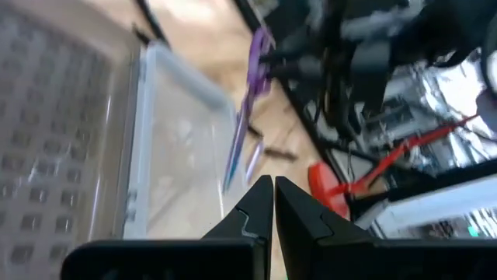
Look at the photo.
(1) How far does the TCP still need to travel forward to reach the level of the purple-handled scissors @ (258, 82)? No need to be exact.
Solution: 20 centimetres
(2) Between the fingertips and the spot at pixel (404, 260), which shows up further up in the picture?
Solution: the fingertips
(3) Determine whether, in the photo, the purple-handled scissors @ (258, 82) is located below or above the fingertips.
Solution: above
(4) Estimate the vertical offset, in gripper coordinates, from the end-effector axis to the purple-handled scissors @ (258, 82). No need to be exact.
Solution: up: 2 centimetres
